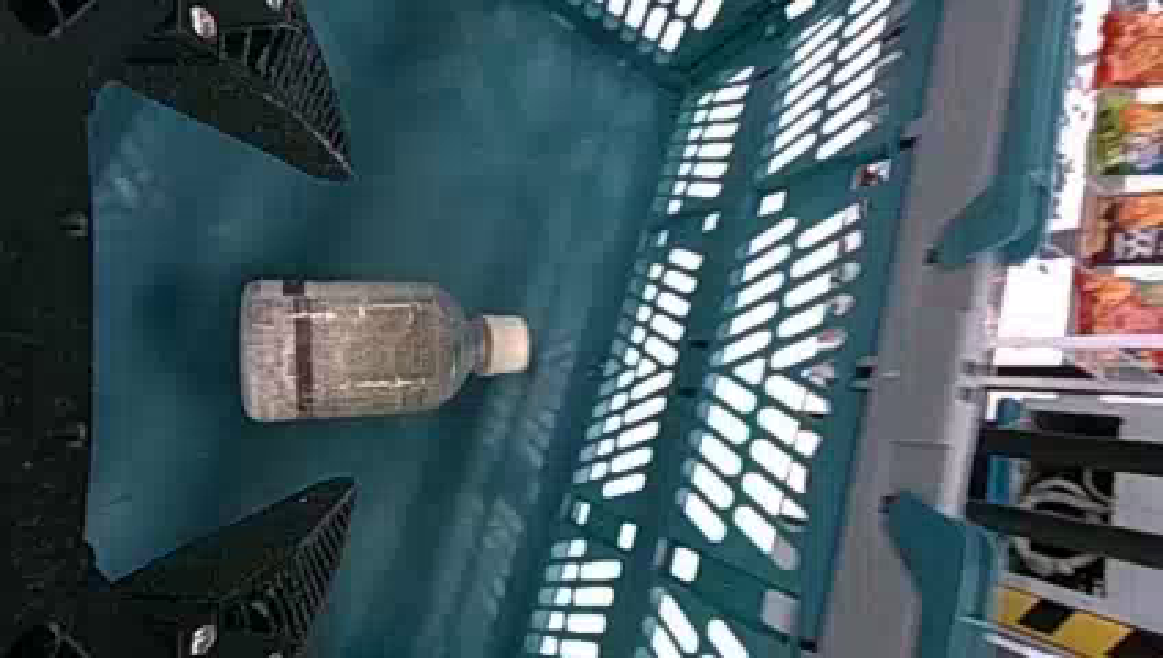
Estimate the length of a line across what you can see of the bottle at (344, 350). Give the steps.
Real size: about 13.6 cm
Edges: (242, 350), (528, 350)
Size in the image = 528 - 242 = 286 px
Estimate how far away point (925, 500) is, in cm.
17.4
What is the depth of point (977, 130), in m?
0.199
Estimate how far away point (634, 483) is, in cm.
30.0
